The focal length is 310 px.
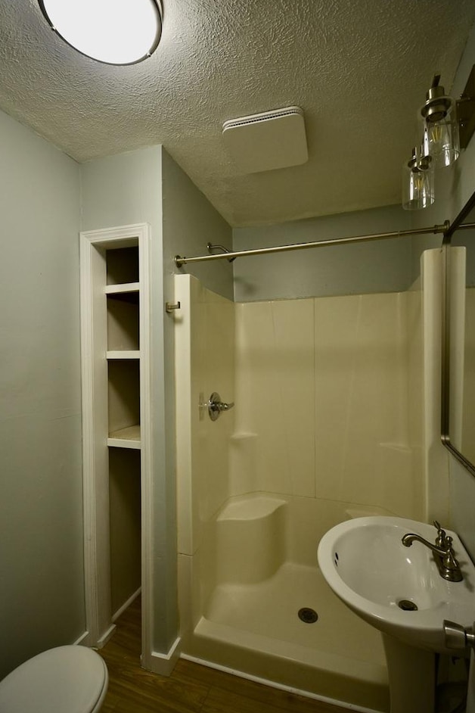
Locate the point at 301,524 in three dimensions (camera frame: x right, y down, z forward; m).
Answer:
(0.44, 1.15, 2.13)

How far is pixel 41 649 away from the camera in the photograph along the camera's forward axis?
131 cm

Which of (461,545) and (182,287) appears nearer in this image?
(461,545)

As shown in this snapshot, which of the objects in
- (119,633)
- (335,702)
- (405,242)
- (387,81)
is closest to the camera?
(387,81)

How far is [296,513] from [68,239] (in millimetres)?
2150

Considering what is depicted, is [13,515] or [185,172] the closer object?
[13,515]

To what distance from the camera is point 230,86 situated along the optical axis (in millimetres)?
1127

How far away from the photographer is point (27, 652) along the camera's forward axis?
49.5 inches

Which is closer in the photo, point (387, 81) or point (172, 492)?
point (387, 81)

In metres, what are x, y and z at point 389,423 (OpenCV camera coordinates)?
(0.96, 0.42, 1.97)

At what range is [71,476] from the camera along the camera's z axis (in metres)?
1.49

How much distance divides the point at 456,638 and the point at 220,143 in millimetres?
1848

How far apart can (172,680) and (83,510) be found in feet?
2.80

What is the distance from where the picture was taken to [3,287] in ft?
3.97

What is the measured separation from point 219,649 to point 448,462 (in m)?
1.36

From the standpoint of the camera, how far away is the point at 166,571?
1.44 m

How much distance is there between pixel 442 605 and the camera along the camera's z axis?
89 centimetres

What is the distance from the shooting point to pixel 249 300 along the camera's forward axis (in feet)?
7.67

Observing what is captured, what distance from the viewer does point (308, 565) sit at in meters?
2.10

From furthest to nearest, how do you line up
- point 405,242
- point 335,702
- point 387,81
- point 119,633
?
point 405,242, point 119,633, point 335,702, point 387,81

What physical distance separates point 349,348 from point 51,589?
2.03m

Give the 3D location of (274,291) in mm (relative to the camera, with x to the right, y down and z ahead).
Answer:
(269, -475, 2281)

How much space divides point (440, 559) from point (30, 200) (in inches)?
82.6
